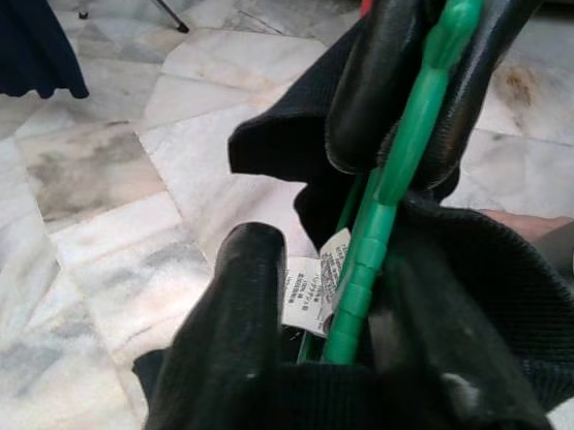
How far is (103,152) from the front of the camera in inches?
46.08

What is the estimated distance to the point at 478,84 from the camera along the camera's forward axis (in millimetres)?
78

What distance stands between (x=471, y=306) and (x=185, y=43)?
148.2 centimetres

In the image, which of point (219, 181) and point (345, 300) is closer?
point (345, 300)

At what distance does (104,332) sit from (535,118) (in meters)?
1.20

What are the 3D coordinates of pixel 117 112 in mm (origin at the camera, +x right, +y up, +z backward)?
(-500, 304, -1243)

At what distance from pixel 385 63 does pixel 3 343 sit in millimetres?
1113

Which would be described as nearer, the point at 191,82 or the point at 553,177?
the point at 553,177

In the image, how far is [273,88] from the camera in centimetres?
126.1

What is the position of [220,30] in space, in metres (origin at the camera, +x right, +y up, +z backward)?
(-0.220, 0.619, -1.406)

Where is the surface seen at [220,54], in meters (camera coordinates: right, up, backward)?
(-0.211, 0.517, -1.348)

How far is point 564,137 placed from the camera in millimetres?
1068

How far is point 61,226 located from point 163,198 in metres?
0.26

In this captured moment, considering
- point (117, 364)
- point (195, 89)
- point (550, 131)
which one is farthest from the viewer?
point (195, 89)

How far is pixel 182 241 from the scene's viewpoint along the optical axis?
3.343 feet

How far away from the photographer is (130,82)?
130.5 cm

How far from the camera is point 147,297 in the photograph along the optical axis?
95.4cm

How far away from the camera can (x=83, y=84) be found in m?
1.14

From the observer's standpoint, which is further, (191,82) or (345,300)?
(191,82)

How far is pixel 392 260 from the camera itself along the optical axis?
76 mm

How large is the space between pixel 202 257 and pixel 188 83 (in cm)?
59.4

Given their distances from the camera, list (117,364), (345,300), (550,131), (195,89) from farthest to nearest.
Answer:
(195,89), (550,131), (117,364), (345,300)

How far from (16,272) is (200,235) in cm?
45.0
